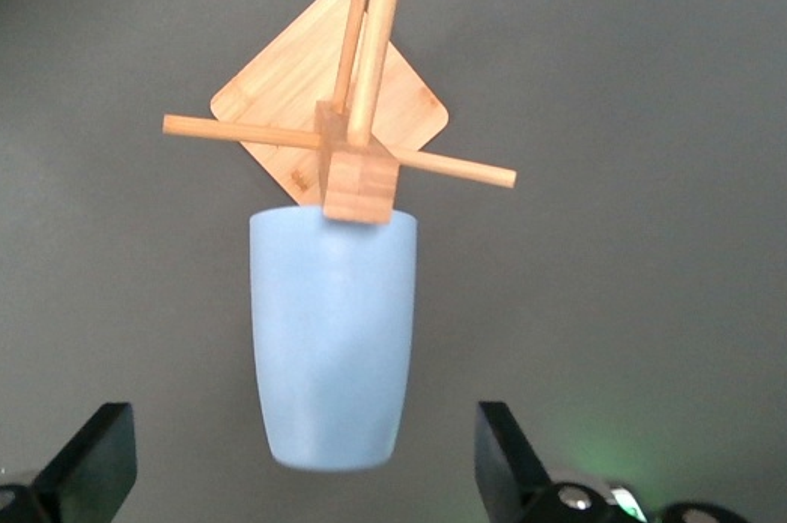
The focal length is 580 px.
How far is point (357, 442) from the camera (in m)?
0.238
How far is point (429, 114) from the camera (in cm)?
53.2
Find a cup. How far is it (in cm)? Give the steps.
Position in the image: (333, 283)
Opposite edges: (253, 338), (410, 338)
Apparent span = 410 - 253 = 157 px
True span ~ 6.9 cm
Depth = focal length * true span / apparent span = 580 * 6.9 / 157 = 25.5 cm
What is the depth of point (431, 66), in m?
0.530
